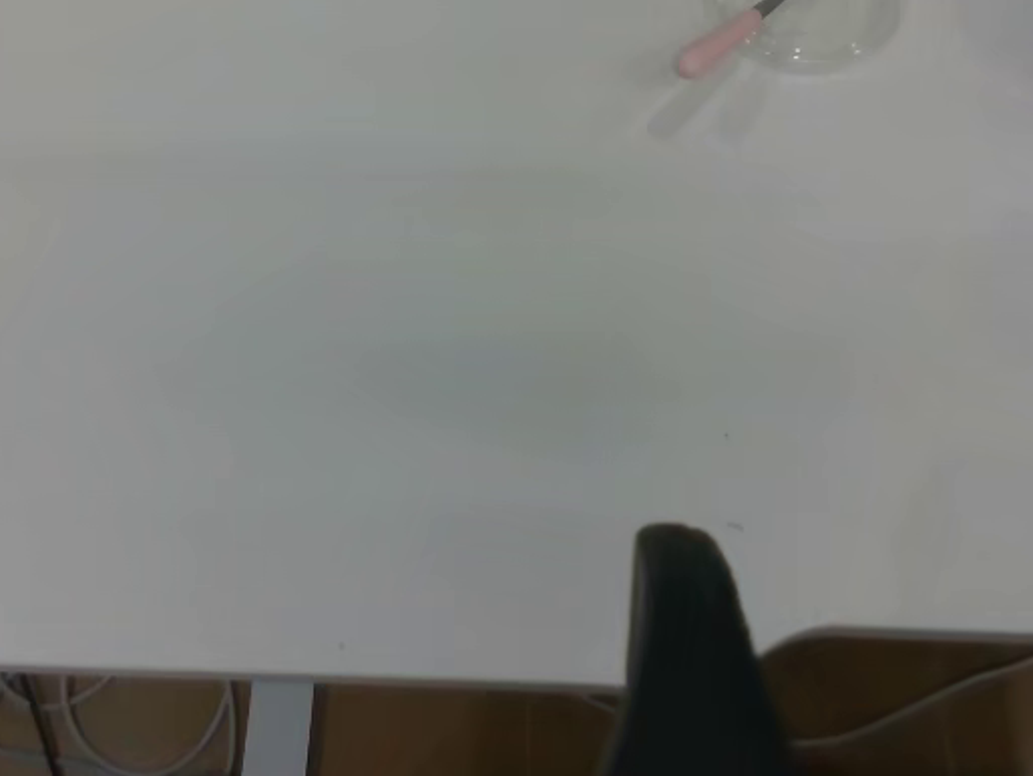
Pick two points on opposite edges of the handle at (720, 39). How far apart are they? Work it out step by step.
Actual size ≈ 4.8 cm
Opposite edges: (679, 74), (757, 10)
Size in pixels = √((757 − 679)² + (74 − 10)²) = 101 px
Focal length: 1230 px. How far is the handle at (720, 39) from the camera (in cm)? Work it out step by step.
Depth = focal length × actual size ÷ size in pixels = 1230 × 4.8 ÷ 101 = 58.5 cm
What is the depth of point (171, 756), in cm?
115.7
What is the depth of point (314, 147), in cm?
54.3
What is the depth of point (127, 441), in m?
0.486
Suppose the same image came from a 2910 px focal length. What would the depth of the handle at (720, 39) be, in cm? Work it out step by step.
Depth = focal length × actual size ÷ size in pixels = 2910 × 4.8 ÷ 101 = 138.3 cm
